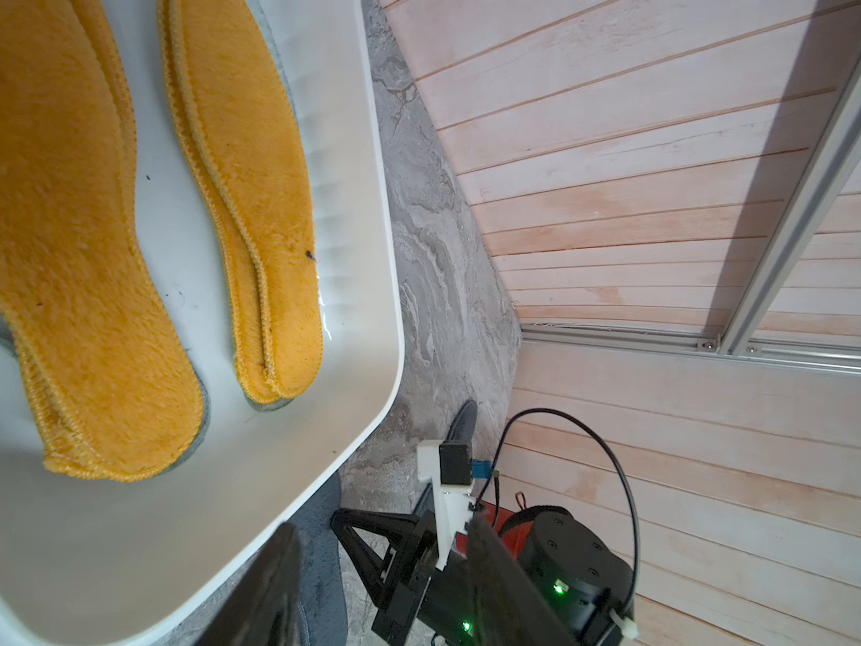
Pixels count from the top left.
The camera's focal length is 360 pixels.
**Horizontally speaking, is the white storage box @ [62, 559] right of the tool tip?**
No

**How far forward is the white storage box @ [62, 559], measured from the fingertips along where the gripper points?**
Along where the gripper points, the separation between its tips and the white storage box @ [62, 559] is 1.5 in.

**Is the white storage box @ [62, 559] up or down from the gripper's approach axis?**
In the gripper's own frame, the vertical direction toward the white storage box @ [62, 559] is down.

